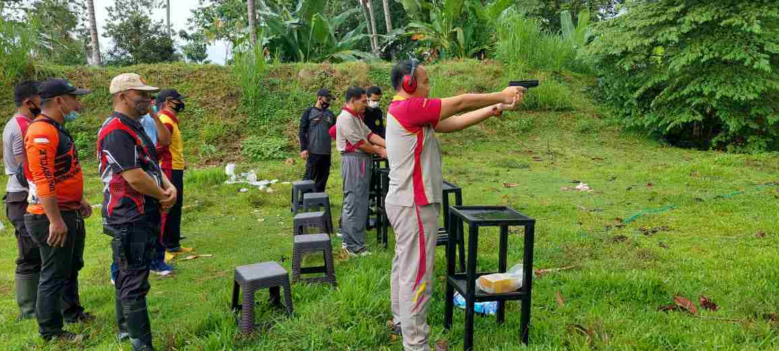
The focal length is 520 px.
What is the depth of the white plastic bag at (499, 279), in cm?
341.6
